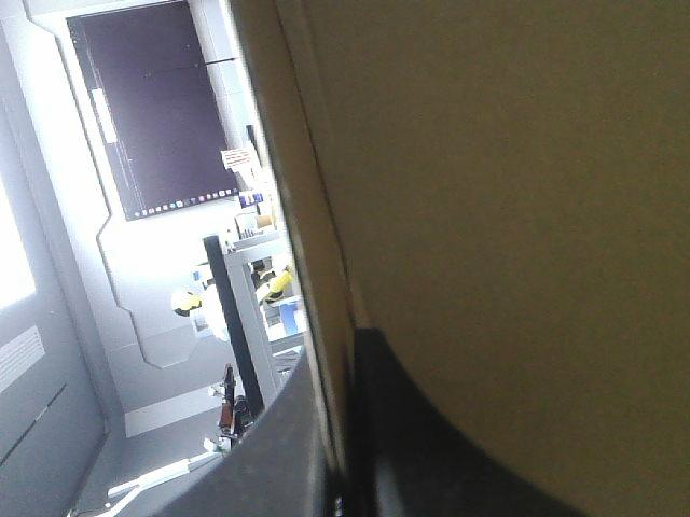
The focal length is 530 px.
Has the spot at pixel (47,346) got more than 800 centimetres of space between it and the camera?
no
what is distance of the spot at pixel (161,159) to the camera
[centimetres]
around 398.8 centimetres
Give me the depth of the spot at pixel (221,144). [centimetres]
around 408.5 centimetres
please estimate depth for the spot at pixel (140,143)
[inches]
around 155.2 inches
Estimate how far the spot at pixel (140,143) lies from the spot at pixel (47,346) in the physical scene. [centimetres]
around 152.4 centimetres
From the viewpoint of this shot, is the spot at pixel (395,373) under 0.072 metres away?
no
